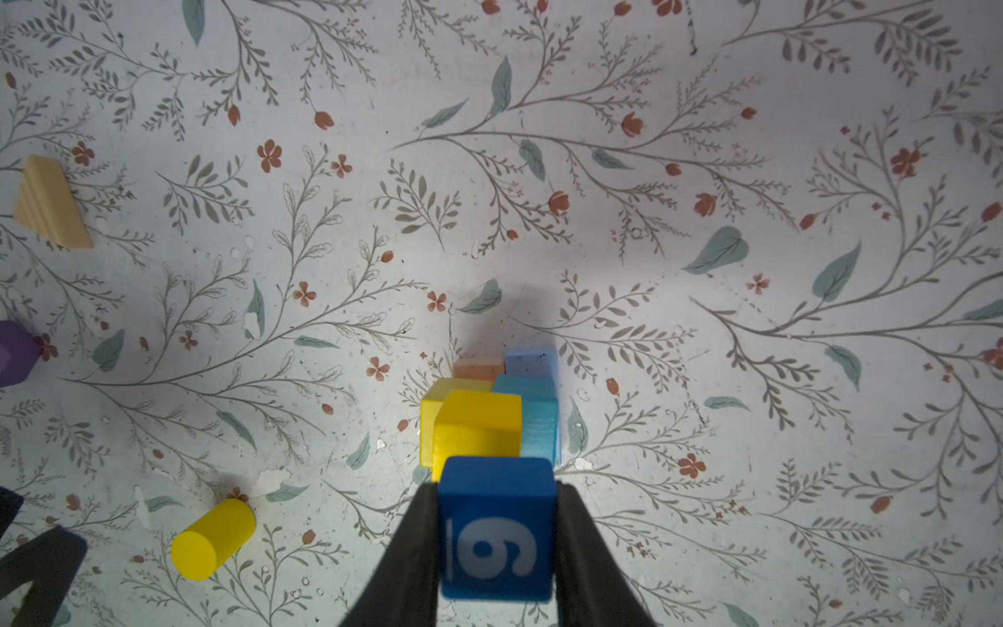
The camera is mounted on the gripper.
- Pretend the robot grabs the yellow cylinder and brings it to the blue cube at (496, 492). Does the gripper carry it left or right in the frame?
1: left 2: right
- 2
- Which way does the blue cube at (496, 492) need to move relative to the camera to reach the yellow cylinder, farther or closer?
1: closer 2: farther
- 2
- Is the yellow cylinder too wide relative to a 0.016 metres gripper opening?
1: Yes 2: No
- 1
